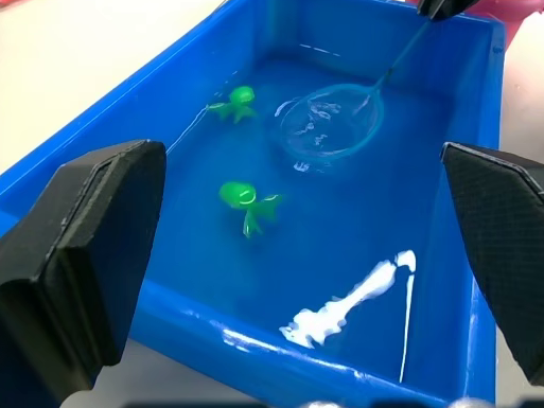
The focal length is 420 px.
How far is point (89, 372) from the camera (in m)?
0.066
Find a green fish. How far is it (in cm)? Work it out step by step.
Location: (238, 195)
Edges: (226, 202), (273, 220)
Size in the image = sqrt((273 - 226)^2 + (220 - 202)^2) = 50 px
Physical size: about 2.8 cm
Depth = focal length * physical size / size in the image = 420 * 2.8 / 50 = 23.5 cm
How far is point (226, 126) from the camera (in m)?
0.295
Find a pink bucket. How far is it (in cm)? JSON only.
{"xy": [513, 4], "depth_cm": 27.0}
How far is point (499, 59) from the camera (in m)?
0.244
